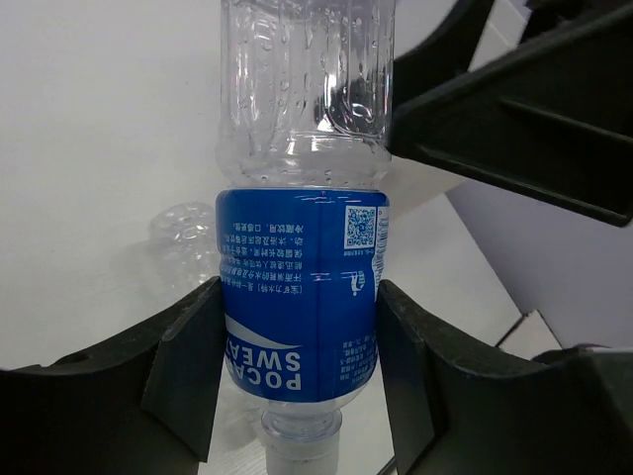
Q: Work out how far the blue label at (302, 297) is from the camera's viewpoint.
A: 4.6 inches
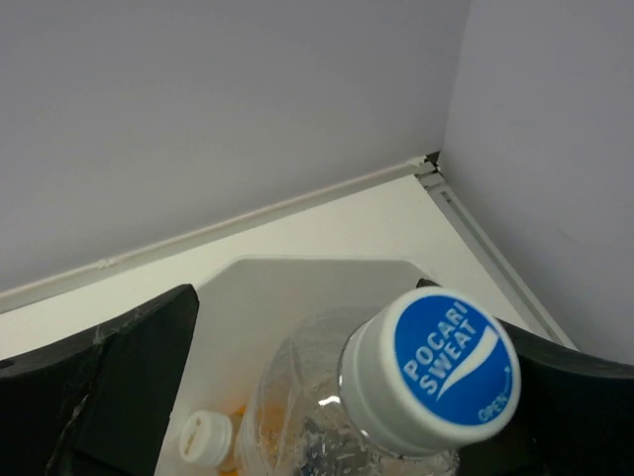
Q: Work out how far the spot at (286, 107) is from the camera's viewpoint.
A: 19.3 inches
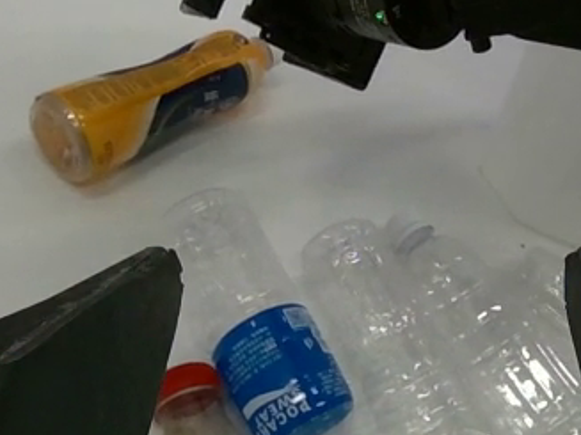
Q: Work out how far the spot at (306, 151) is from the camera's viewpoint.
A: 23.5 inches
